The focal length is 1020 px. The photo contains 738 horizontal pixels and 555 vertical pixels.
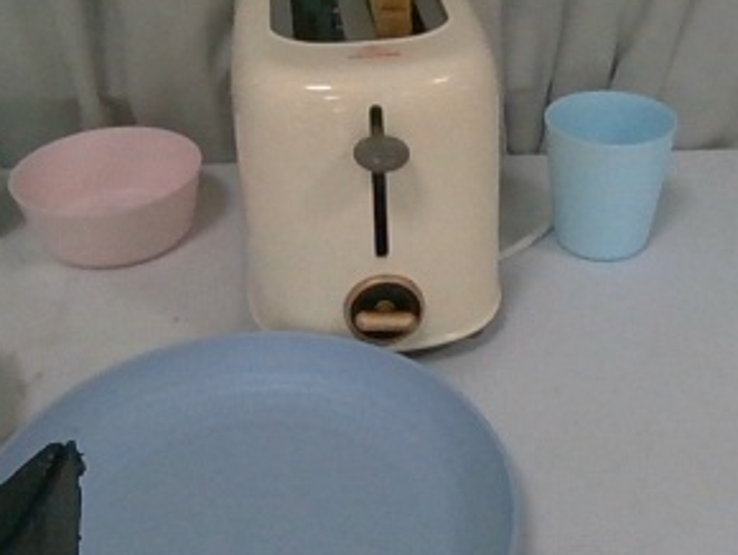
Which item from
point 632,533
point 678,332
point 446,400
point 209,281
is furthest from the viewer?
point 209,281

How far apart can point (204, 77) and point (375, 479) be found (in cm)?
34.6

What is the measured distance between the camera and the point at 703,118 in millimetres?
709

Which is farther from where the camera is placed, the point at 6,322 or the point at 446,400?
the point at 6,322

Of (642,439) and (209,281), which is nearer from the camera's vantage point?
(642,439)

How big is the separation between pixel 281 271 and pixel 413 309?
69 mm

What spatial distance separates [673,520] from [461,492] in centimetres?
9.3

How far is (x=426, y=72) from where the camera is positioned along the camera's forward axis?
0.472 m

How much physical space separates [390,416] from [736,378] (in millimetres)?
184

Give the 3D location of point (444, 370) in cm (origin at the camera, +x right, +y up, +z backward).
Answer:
(3.9, -4.8, -53.5)

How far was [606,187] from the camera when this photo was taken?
0.580m

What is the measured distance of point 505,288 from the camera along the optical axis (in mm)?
595

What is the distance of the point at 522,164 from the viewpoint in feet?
2.341

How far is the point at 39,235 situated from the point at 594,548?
0.376 m

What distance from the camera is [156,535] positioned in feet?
1.433

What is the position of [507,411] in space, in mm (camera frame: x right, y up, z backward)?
(69, -66, -507)

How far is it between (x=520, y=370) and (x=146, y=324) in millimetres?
210

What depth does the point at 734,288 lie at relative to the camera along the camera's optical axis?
58.7 cm

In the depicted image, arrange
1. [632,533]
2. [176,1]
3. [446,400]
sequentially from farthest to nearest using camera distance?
[176,1] > [446,400] > [632,533]

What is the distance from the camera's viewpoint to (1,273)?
619 millimetres

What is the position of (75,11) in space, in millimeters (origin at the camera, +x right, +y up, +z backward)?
(-193, 175, -657)

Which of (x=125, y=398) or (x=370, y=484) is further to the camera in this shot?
(x=125, y=398)

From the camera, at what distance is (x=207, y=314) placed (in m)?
0.582
